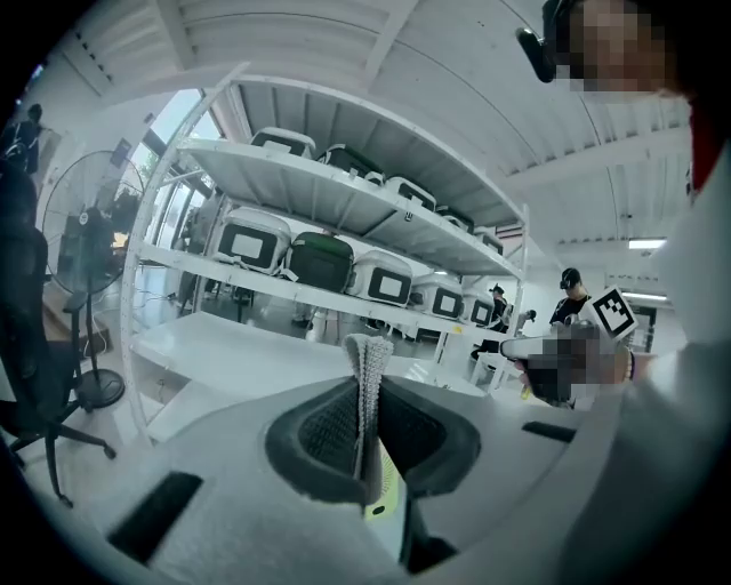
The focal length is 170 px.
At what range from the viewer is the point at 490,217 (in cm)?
110.8

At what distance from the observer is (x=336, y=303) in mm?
555

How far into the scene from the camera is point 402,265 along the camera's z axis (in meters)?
0.86

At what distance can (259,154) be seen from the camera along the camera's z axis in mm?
430

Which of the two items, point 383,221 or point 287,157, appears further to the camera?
point 383,221

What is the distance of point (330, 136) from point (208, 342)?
1263mm

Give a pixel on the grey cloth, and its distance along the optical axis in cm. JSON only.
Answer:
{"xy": [368, 360], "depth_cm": 9.8}

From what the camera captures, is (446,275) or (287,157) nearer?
(287,157)

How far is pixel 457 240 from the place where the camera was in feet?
2.42

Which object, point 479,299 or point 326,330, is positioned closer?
point 479,299

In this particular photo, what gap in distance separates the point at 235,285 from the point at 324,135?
0.95 meters

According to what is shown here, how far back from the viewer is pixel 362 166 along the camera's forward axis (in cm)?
66.7

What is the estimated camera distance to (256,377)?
1.819 ft

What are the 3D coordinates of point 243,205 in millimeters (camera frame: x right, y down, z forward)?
(-783, -556, 909)

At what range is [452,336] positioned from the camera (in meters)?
1.45

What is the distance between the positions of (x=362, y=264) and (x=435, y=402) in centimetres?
75.5

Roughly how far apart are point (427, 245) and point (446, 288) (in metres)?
0.29

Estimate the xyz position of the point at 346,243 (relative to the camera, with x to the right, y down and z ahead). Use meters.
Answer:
(-0.087, -0.225, 0.804)
